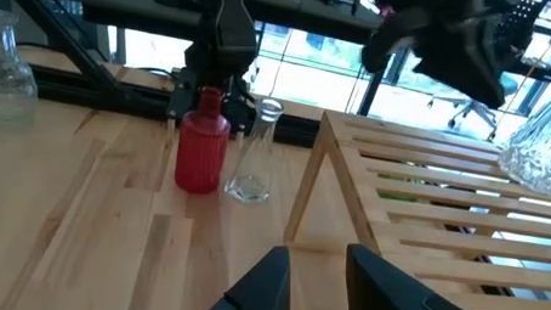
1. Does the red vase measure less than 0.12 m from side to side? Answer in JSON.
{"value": true}
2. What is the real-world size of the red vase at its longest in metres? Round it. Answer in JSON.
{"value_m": 0.13}
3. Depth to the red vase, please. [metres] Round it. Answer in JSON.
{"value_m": 0.46}
